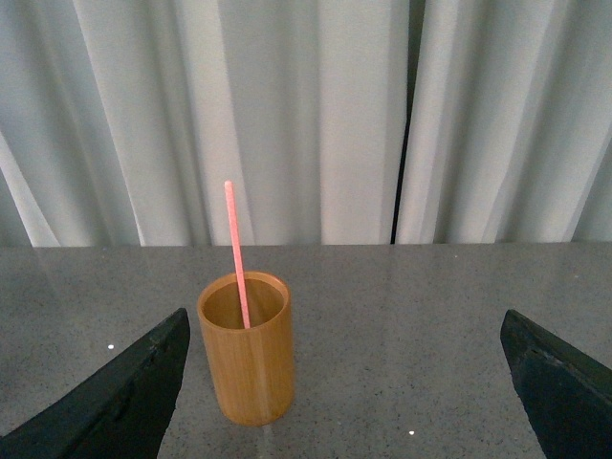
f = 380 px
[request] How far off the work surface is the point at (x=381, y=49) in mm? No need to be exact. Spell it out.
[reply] Three hundred five millimetres.
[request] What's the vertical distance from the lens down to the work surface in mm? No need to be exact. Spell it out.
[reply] Three hundred forty-seven millimetres.
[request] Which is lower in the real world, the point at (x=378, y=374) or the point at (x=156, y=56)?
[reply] The point at (x=378, y=374).
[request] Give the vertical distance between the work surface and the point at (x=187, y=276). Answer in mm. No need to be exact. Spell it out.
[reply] Zero millimetres.
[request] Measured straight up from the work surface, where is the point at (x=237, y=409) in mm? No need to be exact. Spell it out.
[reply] Twenty-seven millimetres.
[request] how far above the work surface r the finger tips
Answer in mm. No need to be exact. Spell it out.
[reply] Two hundred seventy-seven millimetres.
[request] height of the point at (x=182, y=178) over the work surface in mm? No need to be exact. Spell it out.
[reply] One hundred ten millimetres.
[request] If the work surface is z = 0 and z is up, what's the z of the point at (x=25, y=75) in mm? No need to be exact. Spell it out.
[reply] Two hundred seventy-six millimetres.
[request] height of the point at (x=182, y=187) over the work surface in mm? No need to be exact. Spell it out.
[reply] Ninety-five millimetres.
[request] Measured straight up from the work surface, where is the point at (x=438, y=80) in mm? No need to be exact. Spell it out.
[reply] Two hundred sixty-six millimetres.
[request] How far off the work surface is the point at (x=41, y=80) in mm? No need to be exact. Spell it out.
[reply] Two hundred sixty-eight millimetres.
